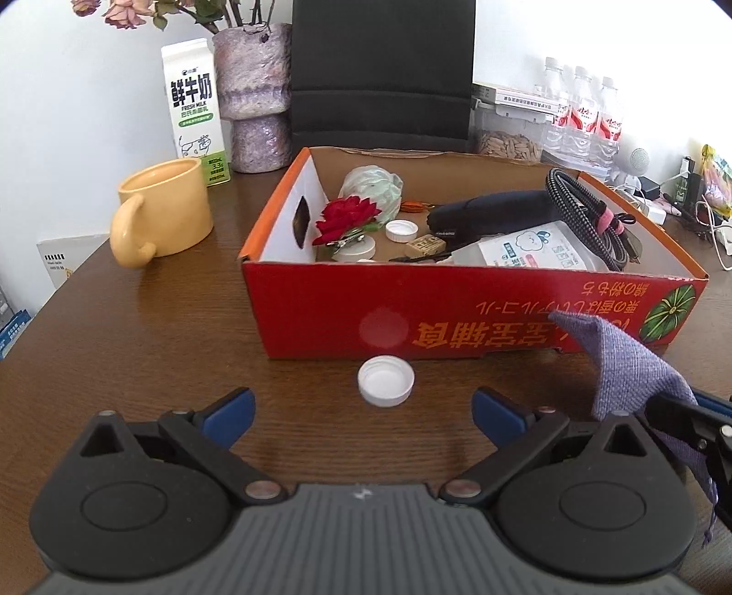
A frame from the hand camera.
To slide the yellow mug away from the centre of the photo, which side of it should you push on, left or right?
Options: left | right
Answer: right
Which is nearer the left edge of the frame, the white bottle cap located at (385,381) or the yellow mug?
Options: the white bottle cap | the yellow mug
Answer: the yellow mug
